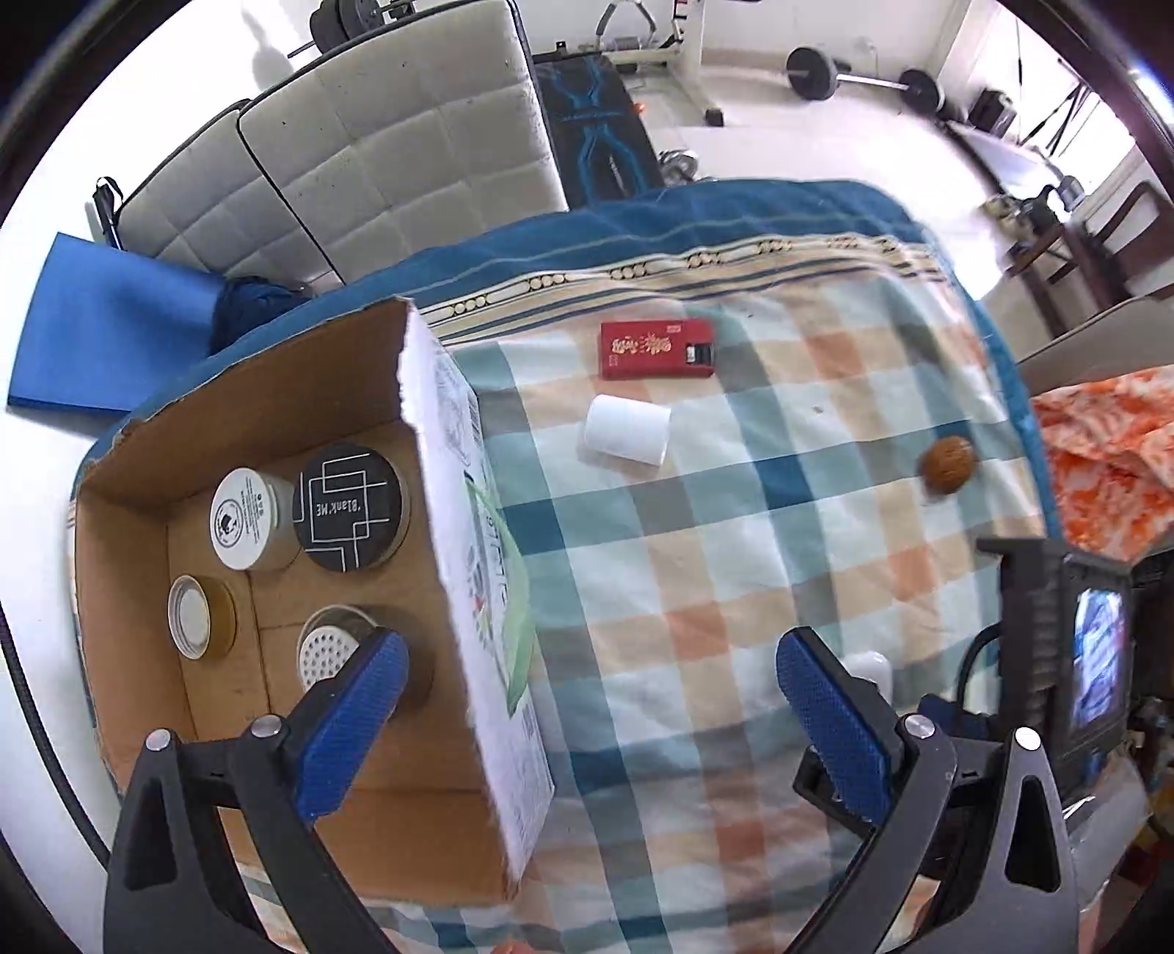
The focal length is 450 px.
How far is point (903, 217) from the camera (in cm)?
24.7
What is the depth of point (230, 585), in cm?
25.7
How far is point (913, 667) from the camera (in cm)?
21.6
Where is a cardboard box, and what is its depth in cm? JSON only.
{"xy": [446, 806], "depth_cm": 20.5}
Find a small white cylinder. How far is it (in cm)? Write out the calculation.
Pixel: (621, 428)
Edges: (586, 418), (667, 438)
Size in pixels = √((667 - 586)² + (438 - 418)²) = 83 px
Actual size ≈ 4.5 cm
Depth = focal length · actual size / size in pixels = 450 · 4.5 / 83 = 24.4 cm
